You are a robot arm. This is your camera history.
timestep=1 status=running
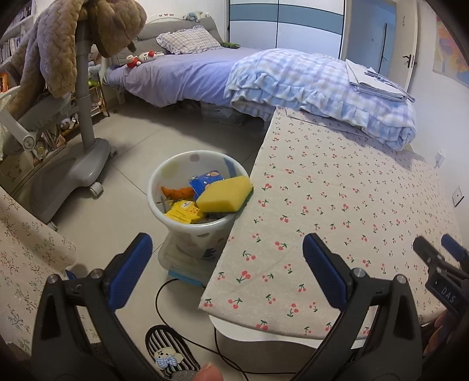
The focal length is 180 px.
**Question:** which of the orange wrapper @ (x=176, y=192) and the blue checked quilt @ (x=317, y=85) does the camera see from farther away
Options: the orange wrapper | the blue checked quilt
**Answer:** the blue checked quilt

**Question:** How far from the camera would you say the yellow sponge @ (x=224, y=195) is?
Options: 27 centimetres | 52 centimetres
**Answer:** 27 centimetres

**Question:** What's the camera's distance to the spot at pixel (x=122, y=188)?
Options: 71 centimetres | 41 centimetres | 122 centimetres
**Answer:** 71 centimetres

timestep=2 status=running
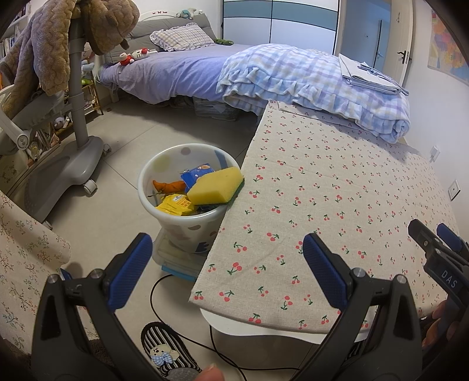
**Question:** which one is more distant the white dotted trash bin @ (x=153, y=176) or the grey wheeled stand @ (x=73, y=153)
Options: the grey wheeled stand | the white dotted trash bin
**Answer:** the grey wheeled stand

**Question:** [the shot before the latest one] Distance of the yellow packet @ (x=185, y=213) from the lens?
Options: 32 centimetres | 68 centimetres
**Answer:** 32 centimetres

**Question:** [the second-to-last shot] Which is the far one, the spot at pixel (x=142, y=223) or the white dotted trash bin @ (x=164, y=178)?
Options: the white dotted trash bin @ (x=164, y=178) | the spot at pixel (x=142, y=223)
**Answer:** the spot at pixel (x=142, y=223)

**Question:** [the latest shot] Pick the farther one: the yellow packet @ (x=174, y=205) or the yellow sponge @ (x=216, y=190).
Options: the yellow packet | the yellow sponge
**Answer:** the yellow packet

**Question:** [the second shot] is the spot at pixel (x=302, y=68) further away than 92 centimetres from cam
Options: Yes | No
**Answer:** No

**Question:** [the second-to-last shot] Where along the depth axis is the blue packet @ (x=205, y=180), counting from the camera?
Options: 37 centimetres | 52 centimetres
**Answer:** 37 centimetres

